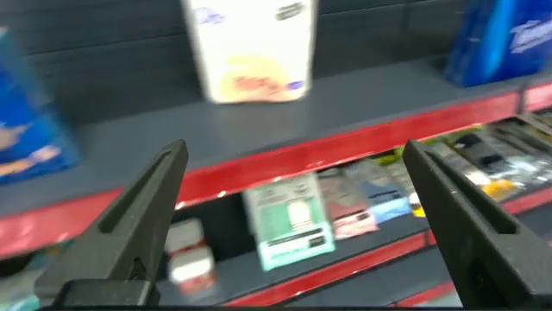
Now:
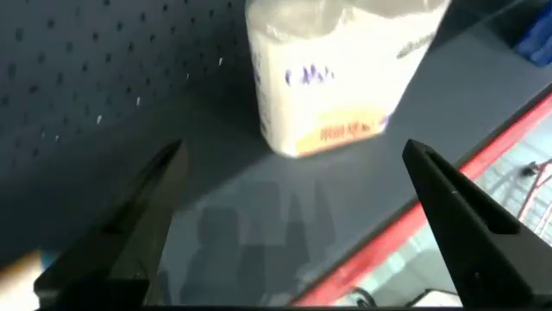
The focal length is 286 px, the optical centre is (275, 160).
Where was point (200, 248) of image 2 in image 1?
[123, 132]
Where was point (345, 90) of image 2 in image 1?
[241, 37]
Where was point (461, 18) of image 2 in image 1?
[404, 48]
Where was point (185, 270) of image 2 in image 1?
[105, 140]
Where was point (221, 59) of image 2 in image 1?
hidden
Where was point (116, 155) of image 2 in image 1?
[111, 83]
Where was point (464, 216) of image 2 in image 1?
on the gripper
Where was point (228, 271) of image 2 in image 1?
[130, 146]
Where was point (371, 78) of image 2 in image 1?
[258, 30]
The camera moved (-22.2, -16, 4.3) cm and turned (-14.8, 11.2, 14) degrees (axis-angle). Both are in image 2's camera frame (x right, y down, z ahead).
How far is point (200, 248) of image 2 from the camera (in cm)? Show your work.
Same point in image 1: (123, 132)
Lens distortion: small
Corrected for the turn = (123, 132) rotated by (14.8, -11.2, -14) degrees = (19, 98)
Disparity in x = 19 - 200 = -181 px
Pixels from centre = 19 - 275 = -256 px
Depth = (focal length × move right - pixels from centre × move ahead) / disparity = (286 × (-22.2) - (-256) × 4.3) / (-181) = (-6349.2 - (-1100.8)) / (-181) = -5248.4 / (-181) = 29.0 cm
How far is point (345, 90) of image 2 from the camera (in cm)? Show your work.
Same point in image 1: (241, 37)
Lens distortion: small
Corrected for the turn = (241, 37) rotated by (14.8, -11.2, -14) degrees = (125, -51)
Disparity in x = 125 - 345 = -220 px
Pixels from centre = 125 - 275 = -150 px
Depth = (focal length × move right - pixels from centre × move ahead) / disparity = (286 × (-22.2) - (-150) × 4.3) / (-220) = (-6349.2 - (-645)) / (-220) = -5704.2 / (-220) = 25.9 cm
